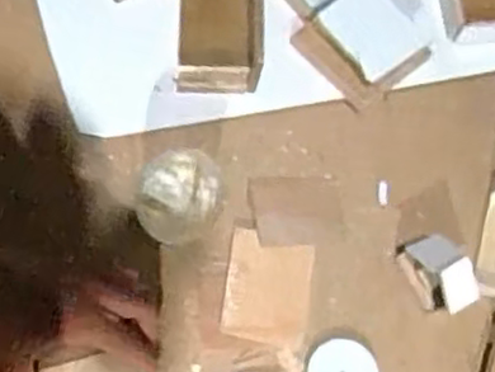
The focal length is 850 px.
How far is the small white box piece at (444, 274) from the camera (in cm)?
66.5
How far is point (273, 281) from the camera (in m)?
0.672
